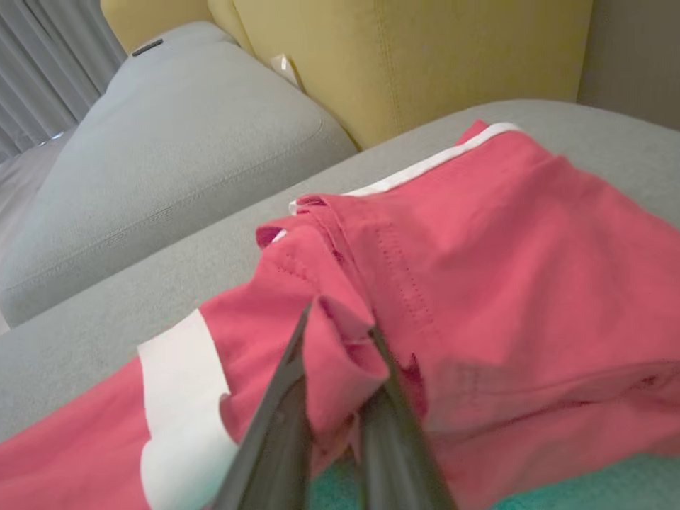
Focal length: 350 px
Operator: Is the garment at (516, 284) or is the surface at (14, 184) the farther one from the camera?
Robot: The surface at (14, 184).
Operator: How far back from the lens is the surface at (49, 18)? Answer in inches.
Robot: 102.5 inches.
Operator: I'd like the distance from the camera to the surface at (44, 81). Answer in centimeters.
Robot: 278.3 centimeters.
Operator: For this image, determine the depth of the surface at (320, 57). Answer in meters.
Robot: 0.541 meters.
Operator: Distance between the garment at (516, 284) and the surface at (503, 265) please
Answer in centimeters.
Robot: 1.0 centimeters.
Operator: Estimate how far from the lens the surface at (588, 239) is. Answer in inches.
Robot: 5.1 inches.
